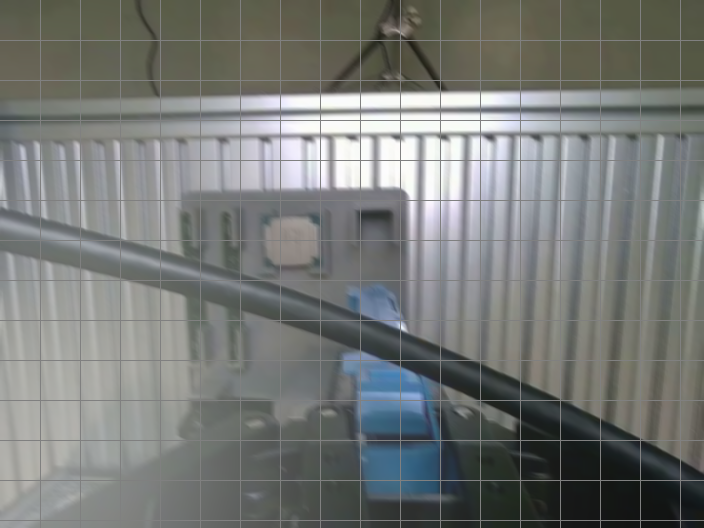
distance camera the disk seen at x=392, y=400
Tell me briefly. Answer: Close to 4.4 inches.
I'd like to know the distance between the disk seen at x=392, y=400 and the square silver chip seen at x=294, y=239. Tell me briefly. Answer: Close to 11.1 inches.
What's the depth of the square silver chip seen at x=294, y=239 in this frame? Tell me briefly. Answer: Estimated at 14.9 inches.
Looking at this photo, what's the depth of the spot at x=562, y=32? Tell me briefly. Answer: 45.4 inches, roughly.
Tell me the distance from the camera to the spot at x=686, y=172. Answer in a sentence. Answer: I'd estimate 14.6 inches.
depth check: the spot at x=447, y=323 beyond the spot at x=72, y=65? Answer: No.
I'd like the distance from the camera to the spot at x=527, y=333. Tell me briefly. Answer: Approximately 15.7 inches.
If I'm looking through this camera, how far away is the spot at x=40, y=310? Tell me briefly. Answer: 17.1 inches, roughly.
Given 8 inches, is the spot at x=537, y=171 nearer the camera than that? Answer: No.
